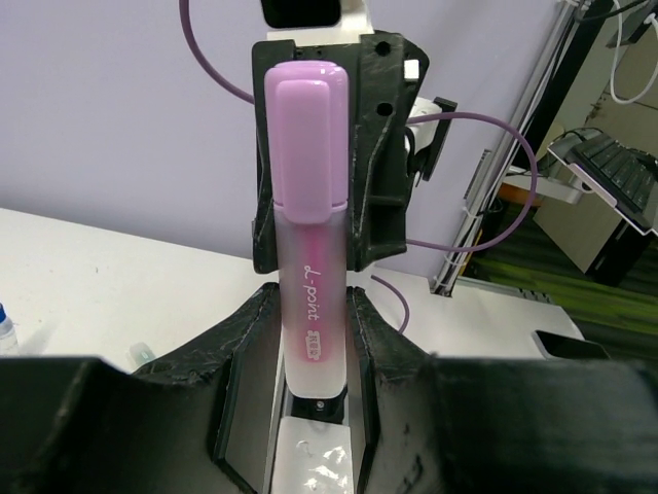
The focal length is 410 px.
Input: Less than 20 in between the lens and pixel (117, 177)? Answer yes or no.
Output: No.
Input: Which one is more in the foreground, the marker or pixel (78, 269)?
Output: marker
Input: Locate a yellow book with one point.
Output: Not found.
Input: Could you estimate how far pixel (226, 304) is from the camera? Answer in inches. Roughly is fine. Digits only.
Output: 27
